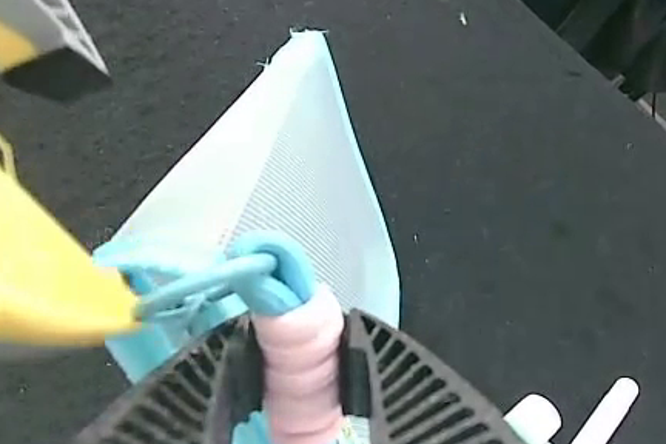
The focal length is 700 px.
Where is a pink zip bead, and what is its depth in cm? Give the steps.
Pixel: (301, 380)
Opposite edges: (265, 377), (338, 368)
Apparent span = √((338 − 265)² + (377 − 368)²) = 74 px
Real span ≈ 1.4 cm
Distance = focal length × real span ÷ apparent span = 700 × 1.4 ÷ 74 = 13.2 cm
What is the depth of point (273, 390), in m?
0.13
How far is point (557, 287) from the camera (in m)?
0.36
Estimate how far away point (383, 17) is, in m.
0.42
